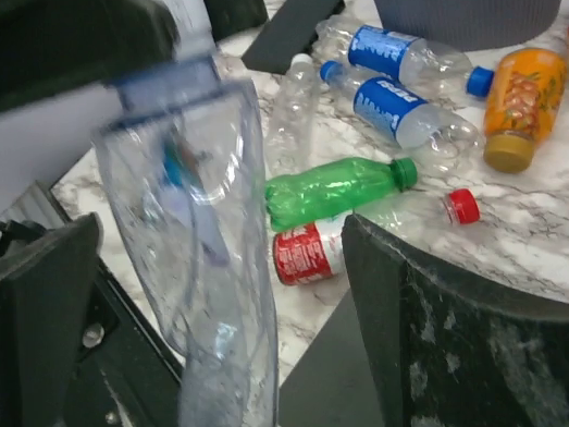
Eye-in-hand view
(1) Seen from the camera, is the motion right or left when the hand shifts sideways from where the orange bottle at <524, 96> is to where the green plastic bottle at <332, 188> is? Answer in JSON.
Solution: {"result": "left"}
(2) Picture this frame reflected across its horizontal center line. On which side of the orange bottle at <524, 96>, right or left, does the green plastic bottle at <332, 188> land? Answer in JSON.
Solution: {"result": "left"}
